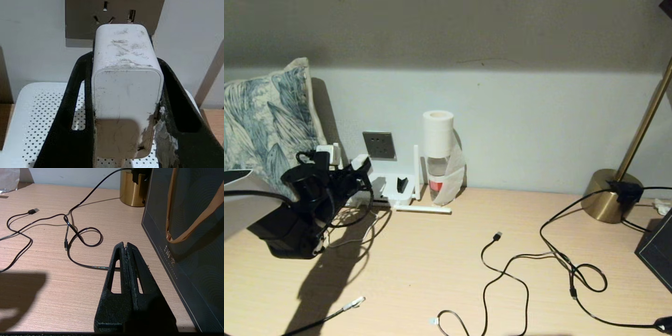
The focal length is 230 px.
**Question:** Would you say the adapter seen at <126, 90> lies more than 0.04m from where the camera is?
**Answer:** Yes

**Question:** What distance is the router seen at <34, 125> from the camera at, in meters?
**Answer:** 0.221m

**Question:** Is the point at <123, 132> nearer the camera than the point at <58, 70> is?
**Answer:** Yes

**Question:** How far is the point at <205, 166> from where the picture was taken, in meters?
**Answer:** 0.070m

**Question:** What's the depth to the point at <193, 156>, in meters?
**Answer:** 0.073m

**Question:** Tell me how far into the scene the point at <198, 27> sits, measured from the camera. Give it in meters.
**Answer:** 0.232m

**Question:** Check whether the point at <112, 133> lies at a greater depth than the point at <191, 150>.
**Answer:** Yes

